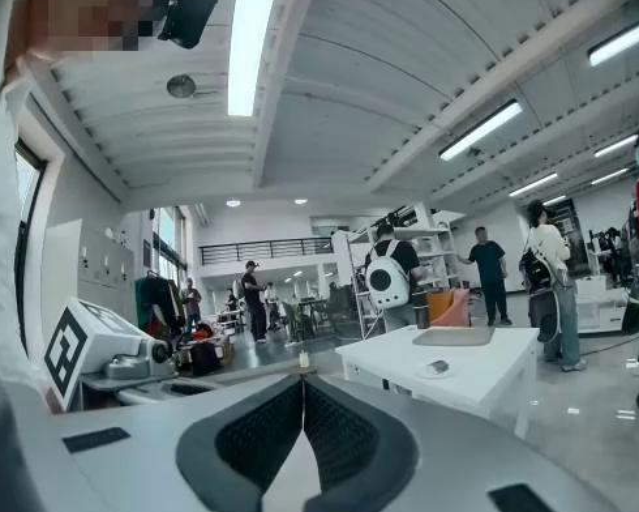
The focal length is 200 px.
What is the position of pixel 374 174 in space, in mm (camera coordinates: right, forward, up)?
(948, 3252, 1400)

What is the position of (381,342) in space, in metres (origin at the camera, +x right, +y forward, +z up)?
(0.353, 1.018, -0.479)

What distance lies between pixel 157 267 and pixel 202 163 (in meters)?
3.011

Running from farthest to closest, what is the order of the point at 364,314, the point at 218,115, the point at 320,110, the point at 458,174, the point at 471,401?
1. the point at 458,174
2. the point at 364,314
3. the point at 320,110
4. the point at 218,115
5. the point at 471,401

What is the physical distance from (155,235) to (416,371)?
5.243 meters

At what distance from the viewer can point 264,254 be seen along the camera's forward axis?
5.816 m

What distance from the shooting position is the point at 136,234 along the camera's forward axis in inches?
96.49

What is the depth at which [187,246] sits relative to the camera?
5.428 metres

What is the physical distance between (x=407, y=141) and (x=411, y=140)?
83 mm

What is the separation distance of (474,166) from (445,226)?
137.6cm

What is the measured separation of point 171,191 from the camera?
225.7cm

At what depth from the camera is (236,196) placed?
2628 mm

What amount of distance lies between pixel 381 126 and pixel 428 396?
271.5cm

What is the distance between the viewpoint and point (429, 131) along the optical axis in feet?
7.090

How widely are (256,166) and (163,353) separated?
2539 millimetres

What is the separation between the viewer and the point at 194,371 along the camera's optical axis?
2.090m

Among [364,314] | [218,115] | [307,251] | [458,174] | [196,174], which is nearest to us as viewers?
[218,115]

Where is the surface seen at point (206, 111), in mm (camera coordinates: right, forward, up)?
(-1052, 1535, 1426)

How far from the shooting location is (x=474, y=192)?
432.5 centimetres

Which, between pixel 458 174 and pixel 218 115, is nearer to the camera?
pixel 218 115

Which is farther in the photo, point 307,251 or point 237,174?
point 307,251

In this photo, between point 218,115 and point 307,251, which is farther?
point 307,251

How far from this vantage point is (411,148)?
98.07 inches
